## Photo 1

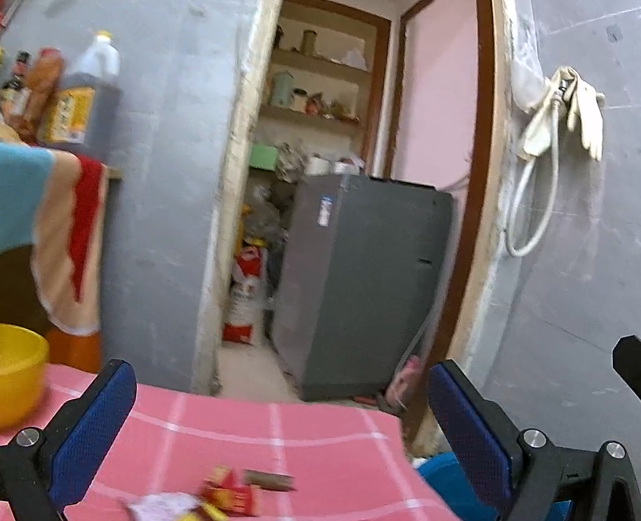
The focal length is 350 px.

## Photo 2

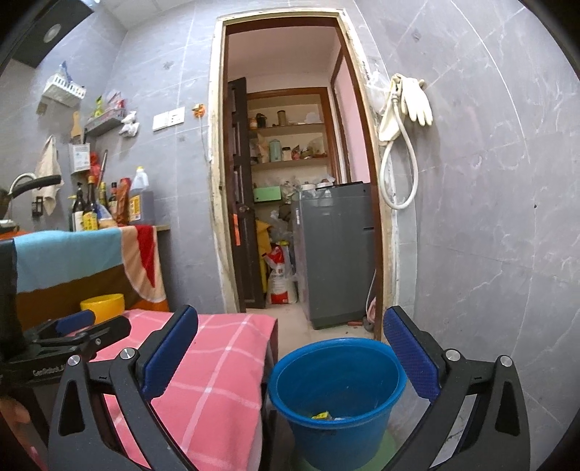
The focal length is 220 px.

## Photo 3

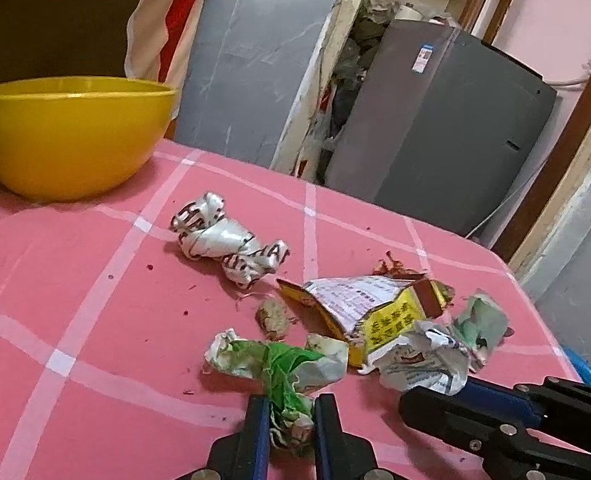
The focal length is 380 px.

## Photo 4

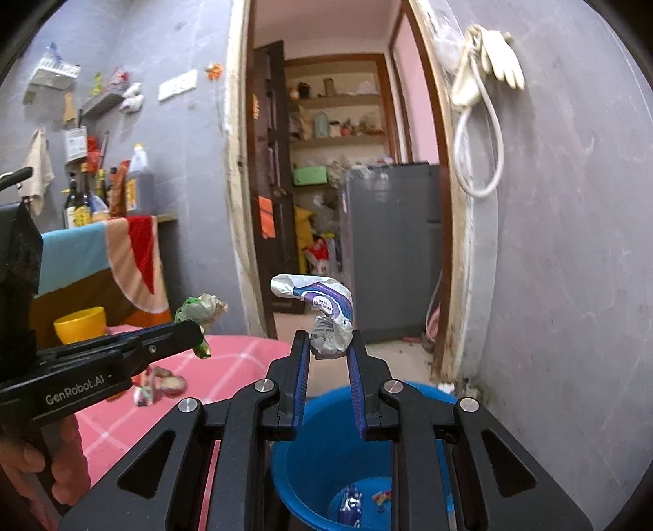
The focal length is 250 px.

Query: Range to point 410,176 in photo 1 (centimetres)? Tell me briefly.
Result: Around 170.8 centimeters.
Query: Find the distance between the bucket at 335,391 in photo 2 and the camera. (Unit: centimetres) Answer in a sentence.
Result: The camera is 47.9 centimeters from the bucket at 335,391 in photo 2.
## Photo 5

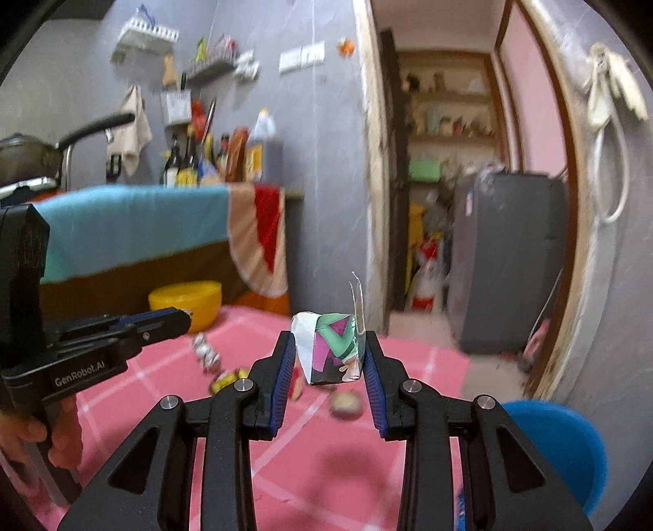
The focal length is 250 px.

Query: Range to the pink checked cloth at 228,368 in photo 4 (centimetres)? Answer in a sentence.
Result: I'd say 30.0 centimeters.
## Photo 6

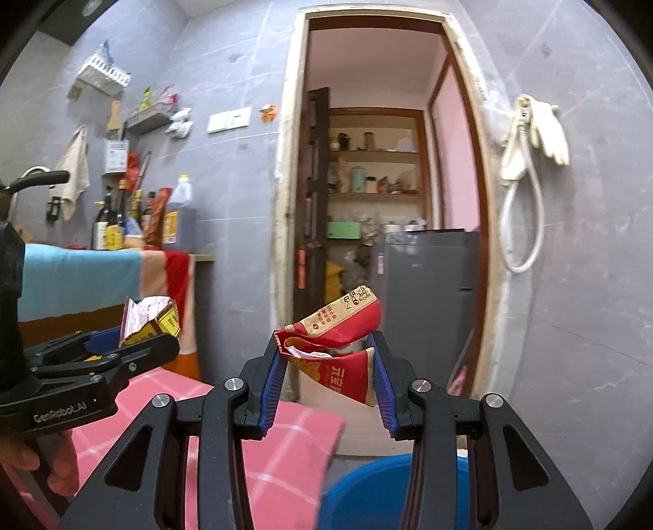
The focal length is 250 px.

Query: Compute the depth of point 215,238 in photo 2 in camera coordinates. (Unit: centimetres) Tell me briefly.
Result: Depth: 88.3 centimeters.
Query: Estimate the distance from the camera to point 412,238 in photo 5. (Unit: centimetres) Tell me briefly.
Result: 155.3 centimeters or so.
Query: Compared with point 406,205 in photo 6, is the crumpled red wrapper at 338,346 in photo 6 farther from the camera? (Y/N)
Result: N.
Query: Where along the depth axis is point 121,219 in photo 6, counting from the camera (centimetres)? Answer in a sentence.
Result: It's about 63.2 centimeters away.
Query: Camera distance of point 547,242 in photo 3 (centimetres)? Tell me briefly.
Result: Around 87.3 centimeters.
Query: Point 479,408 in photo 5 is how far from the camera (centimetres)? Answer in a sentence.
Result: Point 479,408 in photo 5 sits about 6.1 centimeters away.
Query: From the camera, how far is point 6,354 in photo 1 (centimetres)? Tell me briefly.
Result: Depth: 23.8 centimeters.
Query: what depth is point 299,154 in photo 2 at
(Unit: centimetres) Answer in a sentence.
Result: It's roughly 210.2 centimeters from the lens.
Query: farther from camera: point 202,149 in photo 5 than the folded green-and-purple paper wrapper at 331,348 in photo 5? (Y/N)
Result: Y.
